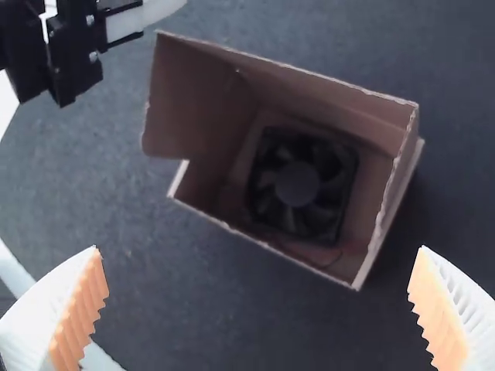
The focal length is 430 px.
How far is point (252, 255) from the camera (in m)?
0.416
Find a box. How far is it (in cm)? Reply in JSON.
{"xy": [201, 100], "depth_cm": 32.7}
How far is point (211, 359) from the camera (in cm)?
40.7
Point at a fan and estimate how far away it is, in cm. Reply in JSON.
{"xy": [302, 187], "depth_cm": 38.2}
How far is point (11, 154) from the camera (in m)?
0.545
